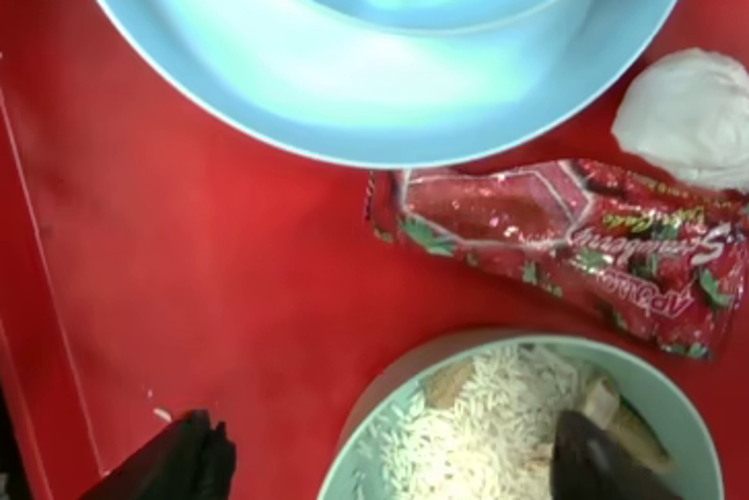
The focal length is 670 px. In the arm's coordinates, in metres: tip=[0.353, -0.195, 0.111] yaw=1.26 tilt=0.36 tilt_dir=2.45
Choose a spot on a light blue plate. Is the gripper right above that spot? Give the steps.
Light blue plate: at (346, 97)
Going straight down, the gripper lands at: (334, 272)
Offset right in the image ≈ 0.003 m
Offset up in the image ≈ 0.055 m
Image right, in the arm's axes = (cos(yaw), sin(yaw)) = (cos(1.26), sin(1.26)) = (0.306, 0.952)
Image up, in the arm's axes = (-sin(yaw), cos(yaw)) = (-0.952, 0.306)
Move = offset right × image right + offset up × image up = 0.003 × (0.306, 0.952) + 0.055 × (-0.952, 0.306) = (-0.051, 0.020) m
Target = tip + move = (0.353, -0.195) + (-0.051, 0.020) = (0.302, -0.175) m
Distance to move = √((-0.051)² + 0.020²) = 0.055 m
Lined up (within 0.02 m)? 0.055 ≥ 0.02, so no
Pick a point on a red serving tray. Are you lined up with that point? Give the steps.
Red serving tray: at (143, 250)
Going straight down, the gripper lands at: (334, 272)
Offset right in the image ≈ -0.058 m
Offset up in the image ≈ 0.009 m
Image right, in the arm's axes = (cos(yaw), sin(yaw)) = (cos(1.26), sin(1.26)) = (0.306, 0.952)
Image up, in the arm's axes = (-sin(yaw), cos(yaw)) = (-0.952, 0.306)
Move = offset right × image right + offset up × image up = -0.058 × (0.306, 0.952) + 0.009 × (-0.952, 0.306) = (-0.026, -0.052) m
Target = tip + move = (0.353, -0.195) + (-0.026, -0.052) = (0.327, -0.247) m
Distance to move = √((-0.026)² + (-0.052)²) = 0.058 m
Lined up (within 0.02 m)? 0.058 ≥ 0.02, so no
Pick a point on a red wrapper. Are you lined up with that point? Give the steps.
Red wrapper: at (575, 250)
Going straight down, the gripper lands at: (334, 272)
Offset right in the image ≈ 0.078 m
Offset up in the image ≈ 0.006 m
Image right, in the arm's axes = (cos(yaw), sin(yaw)) = (cos(1.26), sin(1.26)) = (0.306, 0.952)
Image up, in the arm's axes = (-sin(yaw), cos(yaw)) = (-0.952, 0.306)
Move = offset right × image right + offset up × image up = 0.078 × (0.306, 0.952) + 0.006 × (-0.952, 0.306) = (0.018, 0.076) m
Target = tip + move = (0.353, -0.195) + (0.018, 0.076) = (0.371, -0.119) m
Distance to move = √(0.018² + 0.076²) = 0.078 m
Lined up (within 0.02 m)? 0.078 ≥ 0.02, so no
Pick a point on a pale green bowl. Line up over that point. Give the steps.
Pale green bowl: at (523, 468)
Going straight down, the gripper lands at: (334, 272)
Offset right in the image ≈ 0.062 m
Offset up in the image ≈ -0.065 m
Image right, in the arm's axes = (cos(yaw), sin(yaw)) = (cos(1.26), sin(1.26)) = (0.306, 0.952)
Image up, in the arm's axes = (-sin(yaw), cos(yaw)) = (-0.952, 0.306)
Move = offset right × image right + offset up × image up = 0.062 × (0.306, 0.952) + (-0.065) × (-0.952, 0.306) = (0.081, 0.039) m
Target = tip + move = (0.353, -0.195) + (0.081, 0.039) = (0.434, -0.156) m
Distance to move = √(0.081² + 0.039²) = 0.090 m
Lined up before moving (within 0.02 m)? 0.090 ≥ 0.02, so no
